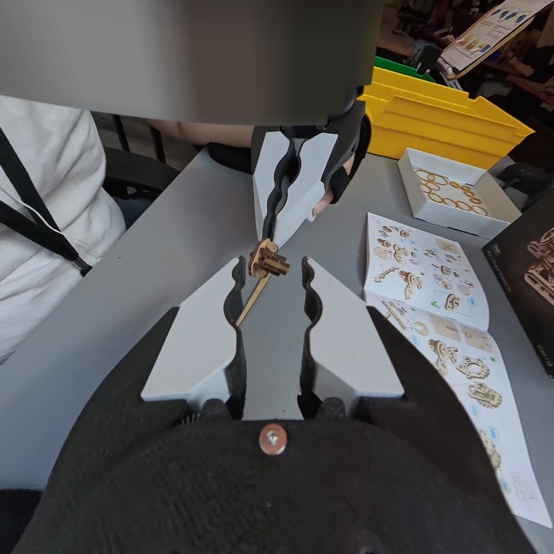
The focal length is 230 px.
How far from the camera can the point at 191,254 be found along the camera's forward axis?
248mm

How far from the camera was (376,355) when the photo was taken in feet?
0.239

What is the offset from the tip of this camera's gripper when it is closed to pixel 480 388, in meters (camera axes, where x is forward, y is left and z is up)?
(0.058, -0.186, -0.115)

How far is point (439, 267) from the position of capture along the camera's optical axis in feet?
0.969

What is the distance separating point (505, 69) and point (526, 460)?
4232 millimetres

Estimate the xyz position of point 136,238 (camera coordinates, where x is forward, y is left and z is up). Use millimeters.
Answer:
(247, 150, 41)

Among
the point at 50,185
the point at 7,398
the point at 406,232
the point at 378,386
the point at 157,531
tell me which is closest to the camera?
the point at 157,531

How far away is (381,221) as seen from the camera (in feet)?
1.137

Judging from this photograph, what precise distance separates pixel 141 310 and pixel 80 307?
4.8cm

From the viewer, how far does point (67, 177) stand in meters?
0.265

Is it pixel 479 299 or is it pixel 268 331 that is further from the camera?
pixel 479 299

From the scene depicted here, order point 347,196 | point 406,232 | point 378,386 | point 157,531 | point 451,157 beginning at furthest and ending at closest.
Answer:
point 451,157
point 347,196
point 406,232
point 378,386
point 157,531

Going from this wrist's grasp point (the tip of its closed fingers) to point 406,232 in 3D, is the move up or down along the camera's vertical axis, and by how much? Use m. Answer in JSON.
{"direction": "up", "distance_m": 0.052}

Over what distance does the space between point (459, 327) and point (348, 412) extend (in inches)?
9.89

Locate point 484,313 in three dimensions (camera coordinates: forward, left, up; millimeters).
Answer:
(262, -233, -41)

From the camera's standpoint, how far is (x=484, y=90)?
111.99 inches

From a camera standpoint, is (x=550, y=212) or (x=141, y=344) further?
(x=550, y=212)

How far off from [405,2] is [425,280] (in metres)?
6.781

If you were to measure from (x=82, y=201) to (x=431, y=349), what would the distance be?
426 mm

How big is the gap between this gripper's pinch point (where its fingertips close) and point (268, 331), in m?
0.086

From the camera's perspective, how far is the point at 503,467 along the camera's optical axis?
0.178 meters

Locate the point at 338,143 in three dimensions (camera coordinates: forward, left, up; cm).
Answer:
(17.8, -4.7, 10.2)

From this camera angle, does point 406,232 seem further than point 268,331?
Yes

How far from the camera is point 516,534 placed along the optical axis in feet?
0.135

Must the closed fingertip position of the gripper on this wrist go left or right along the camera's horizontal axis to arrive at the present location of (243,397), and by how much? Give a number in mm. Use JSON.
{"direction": "left", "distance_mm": 24}

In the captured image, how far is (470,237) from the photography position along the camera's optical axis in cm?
37.0

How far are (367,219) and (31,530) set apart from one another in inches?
14.69
